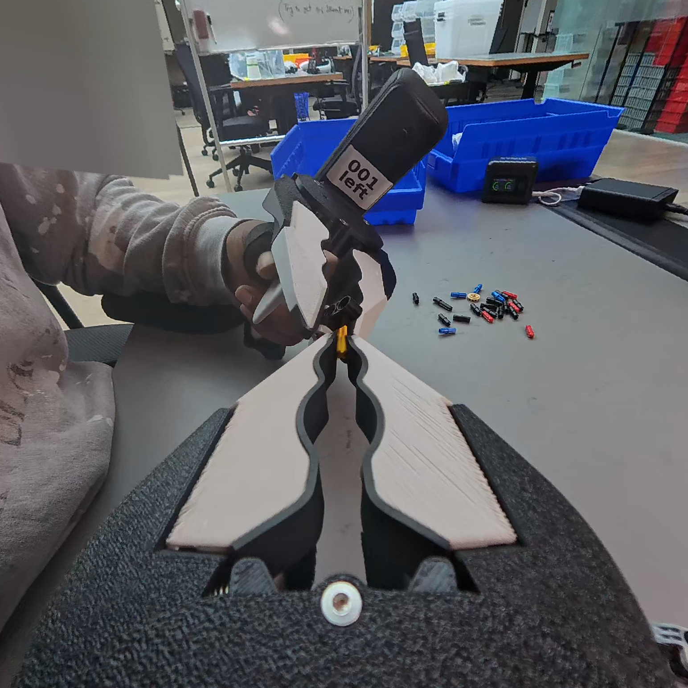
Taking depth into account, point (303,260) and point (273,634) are 15.0 cm apart.
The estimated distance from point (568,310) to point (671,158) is 431.4 cm.
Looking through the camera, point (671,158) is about 332.4 cm away.
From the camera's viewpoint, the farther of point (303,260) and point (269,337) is point (269,337).
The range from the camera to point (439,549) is 6.1 cm.
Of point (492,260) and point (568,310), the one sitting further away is point (492,260).
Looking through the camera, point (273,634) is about 4.5 cm away.
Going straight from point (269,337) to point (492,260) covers 31.0 cm.
